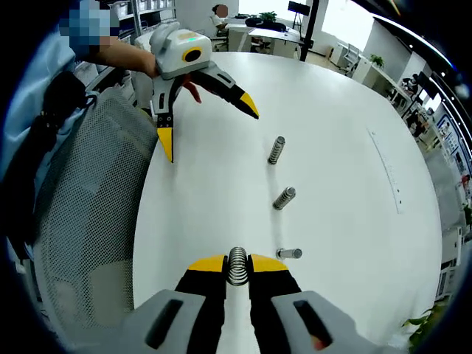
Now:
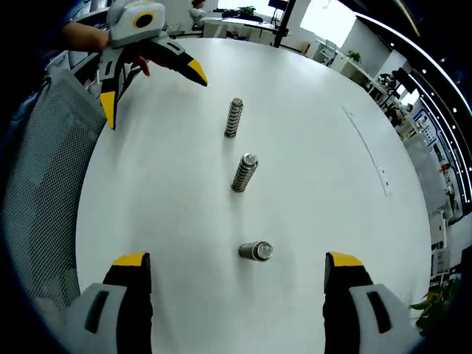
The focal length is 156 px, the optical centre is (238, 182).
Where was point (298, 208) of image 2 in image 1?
[321, 223]
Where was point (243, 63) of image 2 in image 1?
[277, 84]
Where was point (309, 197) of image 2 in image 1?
[331, 215]
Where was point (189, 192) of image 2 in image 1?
[241, 209]
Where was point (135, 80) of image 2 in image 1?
[179, 98]
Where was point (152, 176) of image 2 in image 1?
[209, 194]
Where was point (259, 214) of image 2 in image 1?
[293, 227]
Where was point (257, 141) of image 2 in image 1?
[293, 168]
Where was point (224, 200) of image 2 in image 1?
[267, 215]
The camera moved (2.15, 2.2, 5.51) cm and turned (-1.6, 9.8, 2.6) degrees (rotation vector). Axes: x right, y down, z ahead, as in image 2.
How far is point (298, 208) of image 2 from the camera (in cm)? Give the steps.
Same point in image 1: (321, 223)
Lens distortion: too large to triangulate
Depth ≈ 18.3 cm
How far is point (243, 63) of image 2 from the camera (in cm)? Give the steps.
Same point in image 1: (277, 84)
Lens distortion: too large to triangulate
Depth ≈ 33.8 cm
